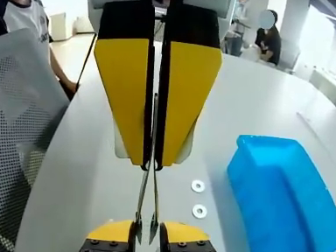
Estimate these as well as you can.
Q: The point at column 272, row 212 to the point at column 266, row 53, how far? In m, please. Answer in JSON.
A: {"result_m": 2.292}
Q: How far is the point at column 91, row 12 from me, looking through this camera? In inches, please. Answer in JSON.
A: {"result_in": 2.7}
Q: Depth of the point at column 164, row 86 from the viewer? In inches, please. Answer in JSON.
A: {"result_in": 2.7}
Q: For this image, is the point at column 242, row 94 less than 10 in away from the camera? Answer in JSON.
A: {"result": false}
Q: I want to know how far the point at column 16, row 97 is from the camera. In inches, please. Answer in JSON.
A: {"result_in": 7.3}
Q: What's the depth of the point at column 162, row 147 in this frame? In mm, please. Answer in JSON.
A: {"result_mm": 67}
